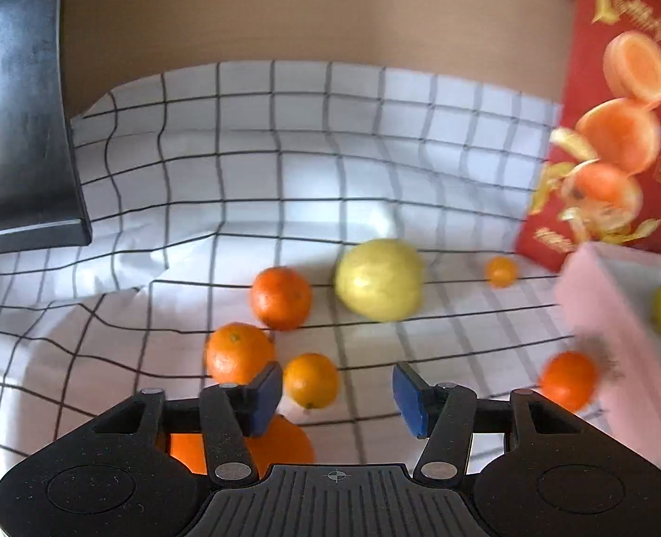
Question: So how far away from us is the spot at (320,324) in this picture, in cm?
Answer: around 25.8 centimetres

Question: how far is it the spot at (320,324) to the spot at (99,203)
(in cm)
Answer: around 21.7 centimetres

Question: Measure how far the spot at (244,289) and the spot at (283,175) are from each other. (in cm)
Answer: around 9.2 centimetres

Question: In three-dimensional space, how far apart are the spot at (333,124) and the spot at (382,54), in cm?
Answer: around 7.9 centimetres

